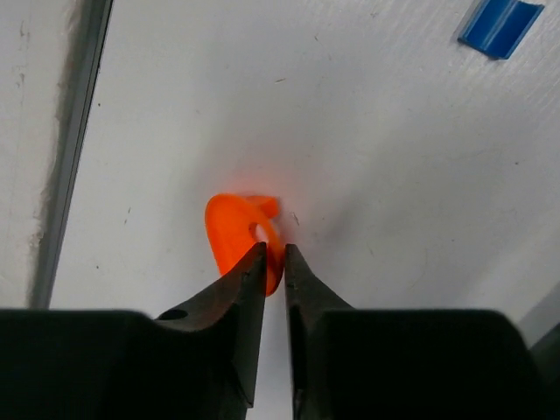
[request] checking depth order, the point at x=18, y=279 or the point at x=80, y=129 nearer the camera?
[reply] the point at x=80, y=129
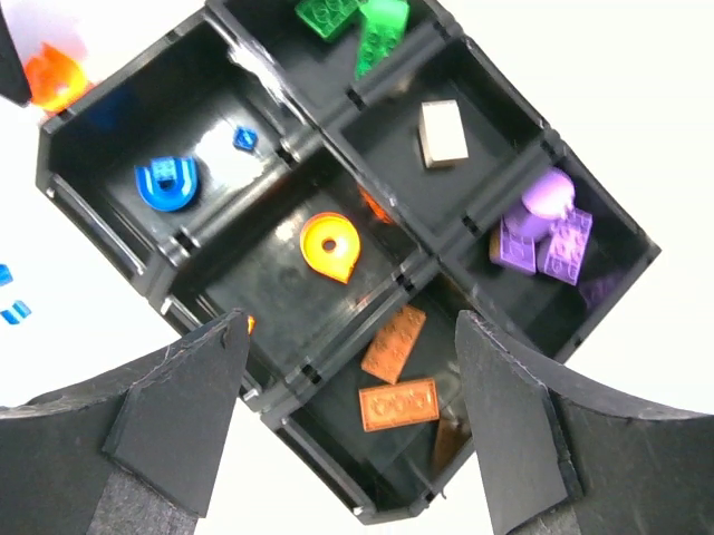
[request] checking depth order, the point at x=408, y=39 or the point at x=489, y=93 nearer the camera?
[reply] the point at x=408, y=39
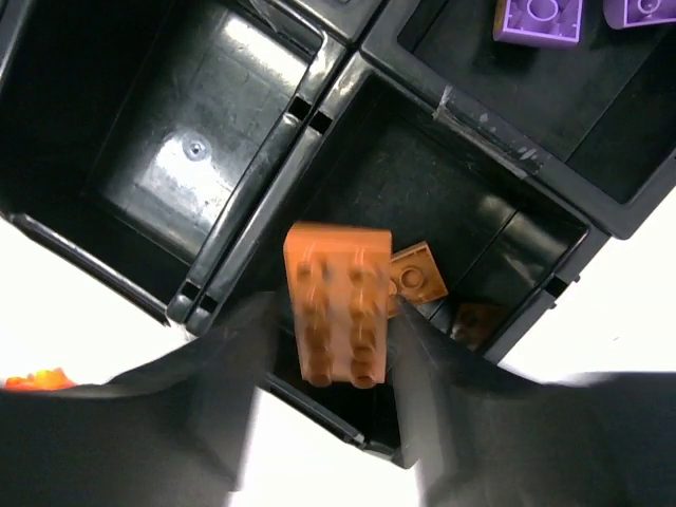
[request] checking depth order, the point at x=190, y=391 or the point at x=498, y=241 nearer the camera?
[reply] the point at x=190, y=391
